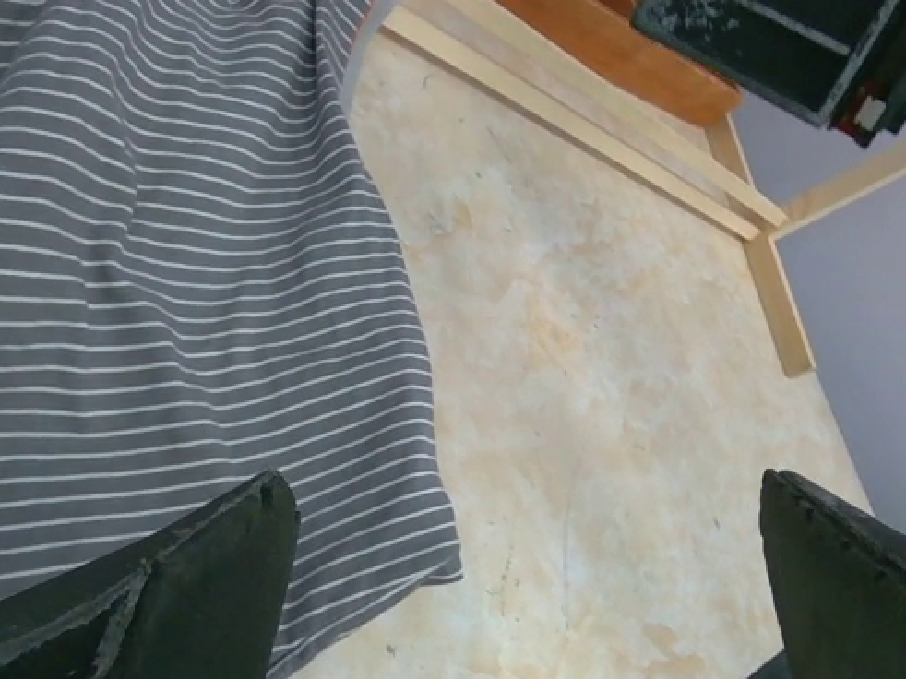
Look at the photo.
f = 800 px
> how far from the grey striped underwear are the gripper tips right now
(Unit: centimetres) Digits only.
15.1
